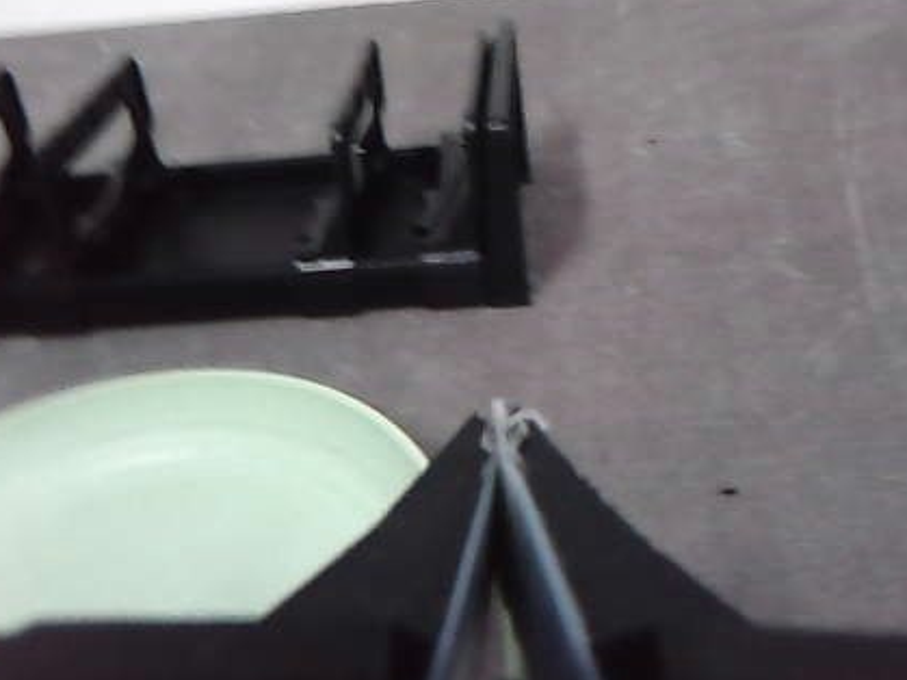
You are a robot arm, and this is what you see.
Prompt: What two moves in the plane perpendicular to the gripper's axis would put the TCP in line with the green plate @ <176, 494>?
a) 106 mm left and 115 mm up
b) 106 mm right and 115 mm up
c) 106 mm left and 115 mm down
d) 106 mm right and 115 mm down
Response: c

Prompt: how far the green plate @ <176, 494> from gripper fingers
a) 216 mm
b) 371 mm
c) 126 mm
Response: a

